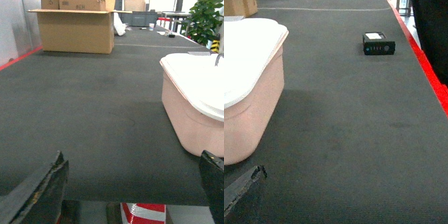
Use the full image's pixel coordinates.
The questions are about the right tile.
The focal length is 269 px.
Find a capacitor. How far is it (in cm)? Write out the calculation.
Pixel: (379, 42)
Edge pixels: (363, 43), (394, 43)
Size in the image = 394 − 363 = 31 px
Actual size ≈ 10.0 cm
Depth = focal length × actual size / size in the image = 269 × 10.0 / 31 = 86.8 cm
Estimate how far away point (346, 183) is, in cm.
39.2
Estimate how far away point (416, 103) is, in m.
0.592
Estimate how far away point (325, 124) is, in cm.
51.6
